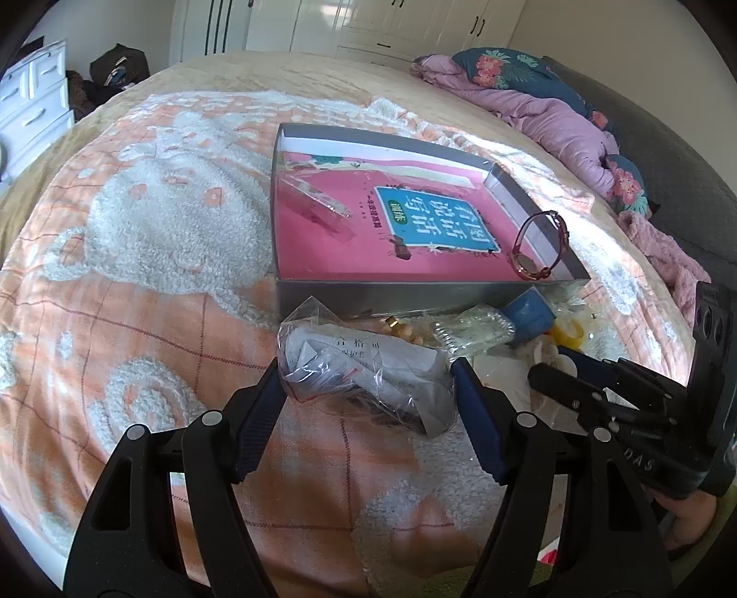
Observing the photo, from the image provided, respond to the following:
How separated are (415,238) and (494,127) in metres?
0.877

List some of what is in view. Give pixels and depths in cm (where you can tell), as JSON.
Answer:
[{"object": "clear packet", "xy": [318, 203]}, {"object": "clear plastic bag", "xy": [364, 367]}, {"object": "blue box", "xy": [528, 317], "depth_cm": 18.1}, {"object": "red-strapped watch", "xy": [536, 245], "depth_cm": 30.5}, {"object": "grey box", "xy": [406, 291], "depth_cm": 16.0}]

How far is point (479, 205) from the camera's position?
324 millimetres

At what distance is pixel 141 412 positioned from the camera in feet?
0.310

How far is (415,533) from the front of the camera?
0.104m

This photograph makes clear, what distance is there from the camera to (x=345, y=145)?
11.76 inches

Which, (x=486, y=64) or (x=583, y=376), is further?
(x=486, y=64)

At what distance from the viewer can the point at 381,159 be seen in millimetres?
320

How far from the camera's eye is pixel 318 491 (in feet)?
0.354

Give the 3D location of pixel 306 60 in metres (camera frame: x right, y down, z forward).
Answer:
(-0.269, -1.014, 0.903)

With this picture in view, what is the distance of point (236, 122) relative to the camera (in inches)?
12.59

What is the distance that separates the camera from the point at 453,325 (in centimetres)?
17.2

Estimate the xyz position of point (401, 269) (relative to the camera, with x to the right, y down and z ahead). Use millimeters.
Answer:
(25, -18, 215)

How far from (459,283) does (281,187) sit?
0.586ft

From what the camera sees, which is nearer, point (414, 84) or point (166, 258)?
point (166, 258)

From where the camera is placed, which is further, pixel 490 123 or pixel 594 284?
pixel 490 123

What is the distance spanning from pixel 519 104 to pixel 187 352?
1.444 metres

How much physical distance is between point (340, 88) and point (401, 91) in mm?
291
